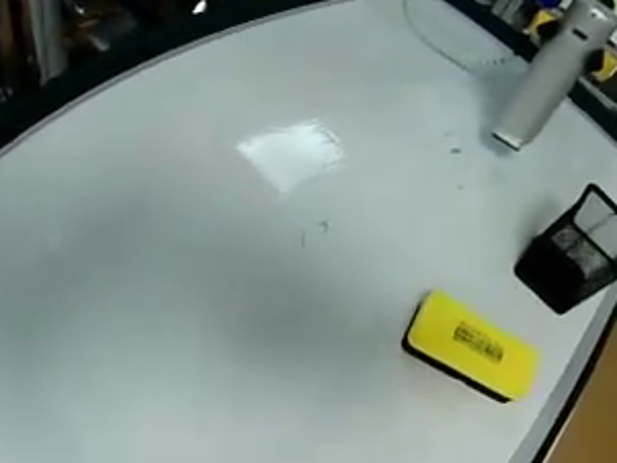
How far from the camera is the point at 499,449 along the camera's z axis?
290 millimetres

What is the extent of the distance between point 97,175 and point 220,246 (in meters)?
0.16

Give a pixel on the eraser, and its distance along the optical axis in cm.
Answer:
(472,345), 31.3 cm

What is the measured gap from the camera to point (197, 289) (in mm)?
338

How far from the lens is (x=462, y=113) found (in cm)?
51.6

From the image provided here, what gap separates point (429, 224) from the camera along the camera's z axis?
0.41 m

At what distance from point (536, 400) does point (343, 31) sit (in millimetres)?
530

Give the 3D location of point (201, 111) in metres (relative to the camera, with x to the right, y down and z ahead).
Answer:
(-0.120, -0.129, 0.446)

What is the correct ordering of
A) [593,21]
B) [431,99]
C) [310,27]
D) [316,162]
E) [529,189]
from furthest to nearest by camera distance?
[310,27] → [431,99] → [529,189] → [316,162] → [593,21]

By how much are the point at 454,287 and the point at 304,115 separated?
0.795 feet

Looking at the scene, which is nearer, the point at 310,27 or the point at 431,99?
the point at 431,99

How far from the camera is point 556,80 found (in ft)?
1.16

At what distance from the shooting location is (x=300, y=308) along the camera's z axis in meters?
0.34

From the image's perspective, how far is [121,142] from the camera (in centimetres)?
41.2

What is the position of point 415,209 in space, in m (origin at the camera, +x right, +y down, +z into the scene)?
(0.103, -0.022, 0.413)

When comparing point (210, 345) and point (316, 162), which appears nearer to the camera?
point (210, 345)

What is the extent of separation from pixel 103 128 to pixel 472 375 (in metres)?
0.43

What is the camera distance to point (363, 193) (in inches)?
16.35
